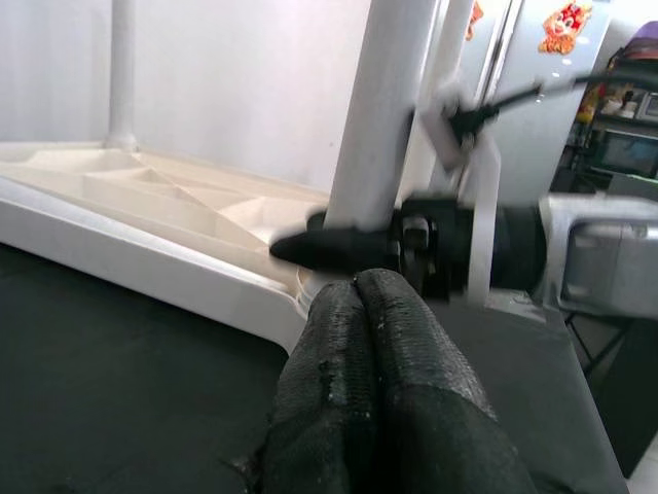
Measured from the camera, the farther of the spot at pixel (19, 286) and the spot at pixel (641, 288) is the spot at pixel (19, 286).
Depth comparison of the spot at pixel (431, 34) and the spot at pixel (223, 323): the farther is the spot at pixel (223, 323).
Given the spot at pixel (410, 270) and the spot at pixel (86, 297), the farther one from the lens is the spot at pixel (86, 297).
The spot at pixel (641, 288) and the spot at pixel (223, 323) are 243 millimetres apart.
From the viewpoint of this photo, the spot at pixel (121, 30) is 528 millimetres away.
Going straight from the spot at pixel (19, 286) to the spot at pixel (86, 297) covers 48 millimetres.
